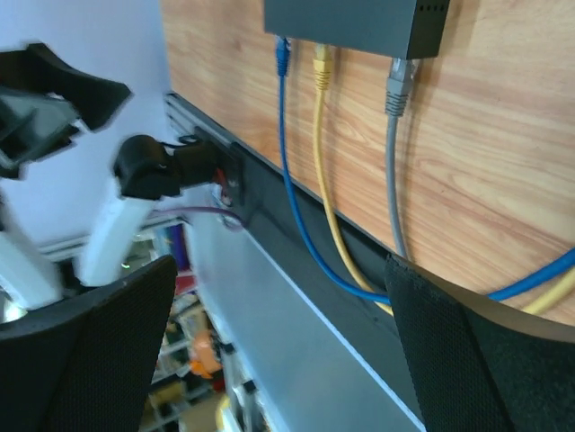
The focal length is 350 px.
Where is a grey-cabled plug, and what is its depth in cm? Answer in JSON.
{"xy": [402, 71], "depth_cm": 19.3}
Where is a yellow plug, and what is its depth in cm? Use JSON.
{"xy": [322, 62], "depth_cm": 25.0}
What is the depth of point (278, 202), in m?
0.413
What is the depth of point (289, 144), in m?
0.360
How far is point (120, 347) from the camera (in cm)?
9.8
